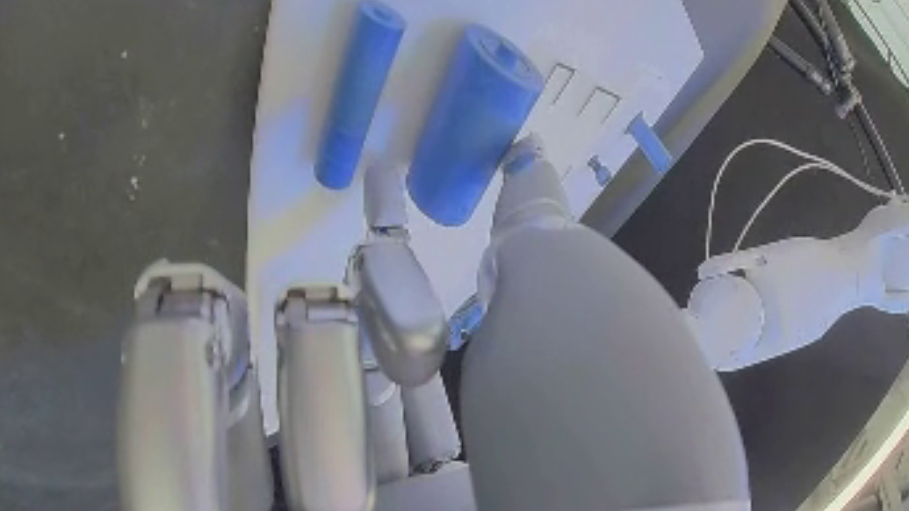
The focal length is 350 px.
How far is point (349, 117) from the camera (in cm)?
9.7
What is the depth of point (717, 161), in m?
0.646
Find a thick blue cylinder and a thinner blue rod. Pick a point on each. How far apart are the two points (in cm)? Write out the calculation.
Thick blue cylinder: at (472, 119), depth ≈ 11.7 cm
Thinner blue rod: at (359, 93), depth ≈ 9.3 cm
Gap in the image plane ≈ 3.2 cm
Depth gap = 11.7 - 9.3 = 2.4 cm
Straight-line distance = sqrt(gap in the image plane^2 + depth gap^2) = sqrt(3.2^2 + 2.4^2) = 4.0 cm
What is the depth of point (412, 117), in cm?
13.5
